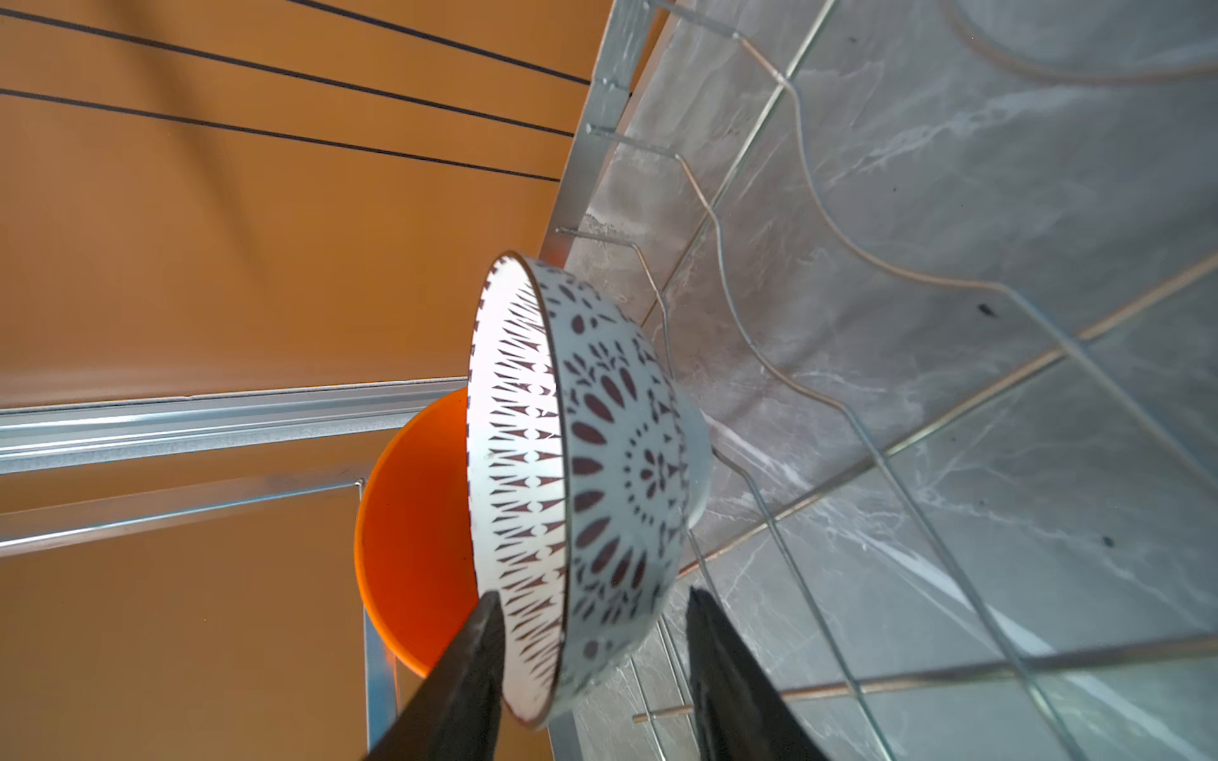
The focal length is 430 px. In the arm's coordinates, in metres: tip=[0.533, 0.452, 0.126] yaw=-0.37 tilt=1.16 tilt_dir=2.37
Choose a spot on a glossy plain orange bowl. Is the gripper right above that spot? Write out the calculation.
Glossy plain orange bowl: pixel (408, 539)
Spot straight below the gripper: (874, 519)
Gap right in the image ≈ -0.098 m
Gap up in the image ≈ -0.020 m
Image right, in the arm's axes = (cos(yaw), sin(yaw)) = (cos(-0.37), sin(-0.37)) = (0.932, -0.362)
Image up, in the arm's axes = (-sin(yaw), cos(yaw)) = (0.362, 0.932)
Move = gap right × image right + gap up × image up = -0.098 × (0.932, -0.362) + (-0.020) × (0.362, 0.932) = (-0.099, 0.017) m
Target = tip + move = (0.533, 0.452) + (-0.099, 0.017) = (0.434, 0.469) m
Length of the move = √((-0.099)² + 0.017²) = 0.100 m
Lined up (within 0.02 m)? 0.100 ≥ 0.02, so no
